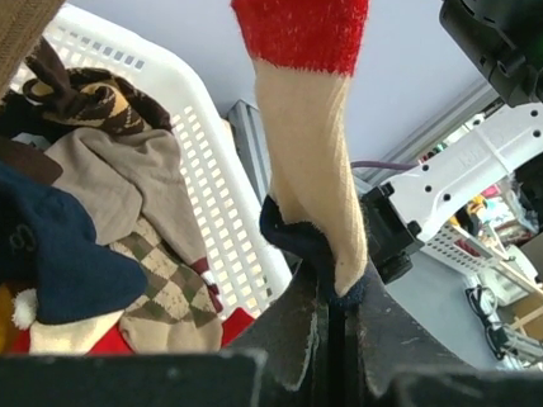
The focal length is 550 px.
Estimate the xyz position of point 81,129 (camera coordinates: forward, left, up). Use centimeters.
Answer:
(41.1, 13.5, 5.3)

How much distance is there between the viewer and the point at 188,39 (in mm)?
715

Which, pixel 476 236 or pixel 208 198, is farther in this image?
pixel 476 236

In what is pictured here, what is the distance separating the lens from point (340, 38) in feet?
0.286

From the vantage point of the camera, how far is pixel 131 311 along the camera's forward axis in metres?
0.364

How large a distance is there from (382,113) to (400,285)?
0.279m

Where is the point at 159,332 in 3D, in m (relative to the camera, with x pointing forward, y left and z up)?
(0.369, 0.071, -0.084)

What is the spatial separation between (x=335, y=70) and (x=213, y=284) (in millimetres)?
354

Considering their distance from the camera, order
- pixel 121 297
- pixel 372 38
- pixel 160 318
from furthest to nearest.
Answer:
pixel 372 38 → pixel 160 318 → pixel 121 297

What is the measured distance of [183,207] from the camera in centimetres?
45.5

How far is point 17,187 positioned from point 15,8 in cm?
23.3

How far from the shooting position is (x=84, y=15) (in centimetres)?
44.0

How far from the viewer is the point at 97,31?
44.8 cm

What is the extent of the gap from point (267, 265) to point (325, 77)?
33.8cm

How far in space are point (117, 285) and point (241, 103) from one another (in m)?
0.509

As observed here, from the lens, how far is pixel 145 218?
16.94 inches

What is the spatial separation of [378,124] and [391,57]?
129 millimetres

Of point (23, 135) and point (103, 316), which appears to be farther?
point (23, 135)

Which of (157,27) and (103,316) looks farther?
(157,27)

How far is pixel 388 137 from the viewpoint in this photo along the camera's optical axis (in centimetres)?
91.2

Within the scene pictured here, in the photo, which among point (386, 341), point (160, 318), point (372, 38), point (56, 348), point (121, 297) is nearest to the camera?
point (386, 341)

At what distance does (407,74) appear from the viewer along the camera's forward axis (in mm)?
818

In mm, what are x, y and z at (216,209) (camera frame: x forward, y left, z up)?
(458, 43, -5)
